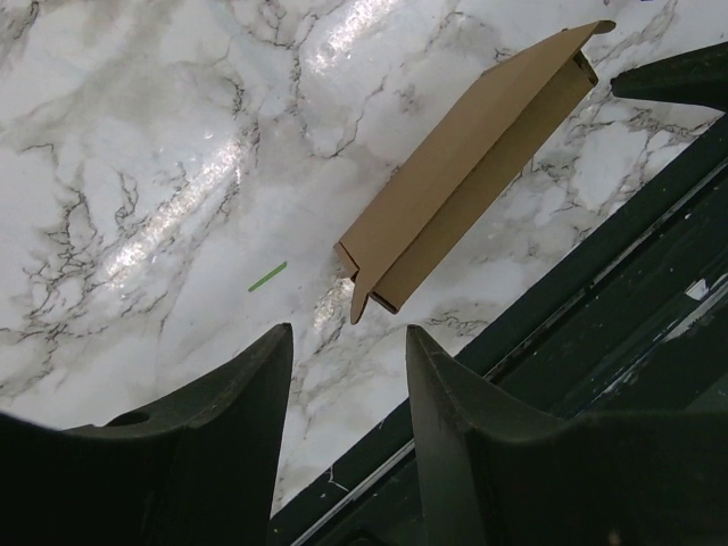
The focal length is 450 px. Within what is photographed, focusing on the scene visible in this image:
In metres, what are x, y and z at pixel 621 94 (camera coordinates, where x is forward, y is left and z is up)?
(0.150, -0.087, 0.062)

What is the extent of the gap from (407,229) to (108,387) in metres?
0.21

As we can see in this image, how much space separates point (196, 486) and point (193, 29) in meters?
0.24

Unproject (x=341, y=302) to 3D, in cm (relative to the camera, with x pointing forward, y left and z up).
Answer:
(27.5, 1.6, -1.4)

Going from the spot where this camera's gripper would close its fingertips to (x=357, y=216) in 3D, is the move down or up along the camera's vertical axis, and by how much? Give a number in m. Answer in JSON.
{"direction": "up", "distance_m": 0.055}

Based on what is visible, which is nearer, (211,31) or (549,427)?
(549,427)

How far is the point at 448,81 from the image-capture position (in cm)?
25.3

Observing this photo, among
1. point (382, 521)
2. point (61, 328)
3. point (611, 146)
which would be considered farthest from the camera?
point (382, 521)

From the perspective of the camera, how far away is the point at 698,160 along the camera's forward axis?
0.954ft

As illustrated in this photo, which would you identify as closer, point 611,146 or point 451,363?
point 451,363

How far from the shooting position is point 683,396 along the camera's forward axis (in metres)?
0.33

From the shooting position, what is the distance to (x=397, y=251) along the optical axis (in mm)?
166

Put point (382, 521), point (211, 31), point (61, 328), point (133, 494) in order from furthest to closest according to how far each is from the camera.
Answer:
point (382, 521)
point (61, 328)
point (211, 31)
point (133, 494)

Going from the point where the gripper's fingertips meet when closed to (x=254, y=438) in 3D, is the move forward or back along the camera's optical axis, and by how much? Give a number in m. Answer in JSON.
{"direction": "back", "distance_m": 0.055}

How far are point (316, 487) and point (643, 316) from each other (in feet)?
0.84

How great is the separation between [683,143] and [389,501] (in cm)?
31.0

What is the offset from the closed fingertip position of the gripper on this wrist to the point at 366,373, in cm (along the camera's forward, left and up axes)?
(14.0, -0.6, -4.3)

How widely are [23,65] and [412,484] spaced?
33.8 cm

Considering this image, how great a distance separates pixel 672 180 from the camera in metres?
0.29

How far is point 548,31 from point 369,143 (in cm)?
12.3

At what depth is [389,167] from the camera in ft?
0.85

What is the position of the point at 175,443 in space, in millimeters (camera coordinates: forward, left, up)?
(57, 25, -21)

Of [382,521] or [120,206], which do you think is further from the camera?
[382,521]

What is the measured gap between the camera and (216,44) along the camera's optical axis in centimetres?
23.2

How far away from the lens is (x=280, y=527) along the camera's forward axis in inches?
12.14

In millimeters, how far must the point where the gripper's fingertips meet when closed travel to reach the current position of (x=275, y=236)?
128

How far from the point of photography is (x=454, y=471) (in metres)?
0.06
